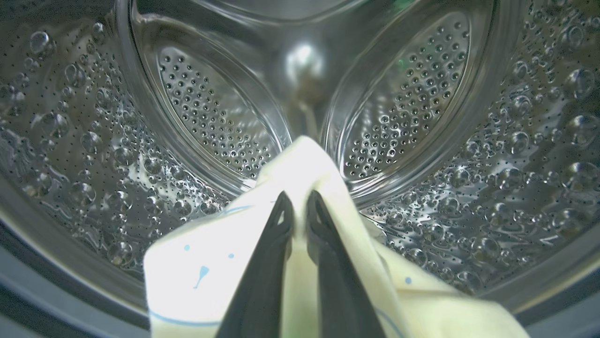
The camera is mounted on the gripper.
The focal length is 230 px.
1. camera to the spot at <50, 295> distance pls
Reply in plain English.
Its depth is about 12.7 cm.
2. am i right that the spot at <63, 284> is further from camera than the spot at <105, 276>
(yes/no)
no
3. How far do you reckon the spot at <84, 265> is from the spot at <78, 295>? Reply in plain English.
Close to 2.0 cm.
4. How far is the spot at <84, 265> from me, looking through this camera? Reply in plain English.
Its depth is about 15.1 cm.
